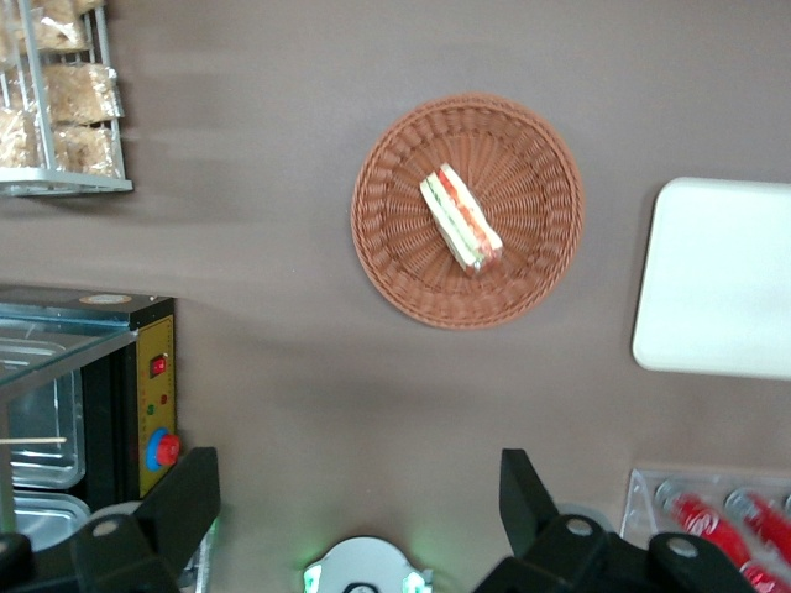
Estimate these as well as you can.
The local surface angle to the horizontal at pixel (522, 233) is 8°.
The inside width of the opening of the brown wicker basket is 0.276 meters.
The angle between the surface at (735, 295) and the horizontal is 0°.
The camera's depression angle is 80°.
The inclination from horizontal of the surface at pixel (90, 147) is 17°.
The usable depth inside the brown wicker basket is 0.042 meters.
